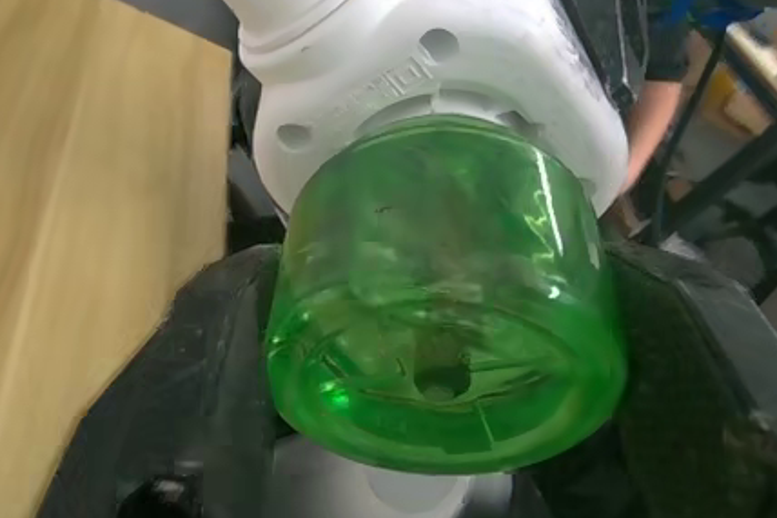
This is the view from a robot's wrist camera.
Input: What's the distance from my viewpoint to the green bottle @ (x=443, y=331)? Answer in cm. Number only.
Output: 7.9
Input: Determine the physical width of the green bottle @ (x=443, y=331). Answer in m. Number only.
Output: 0.040
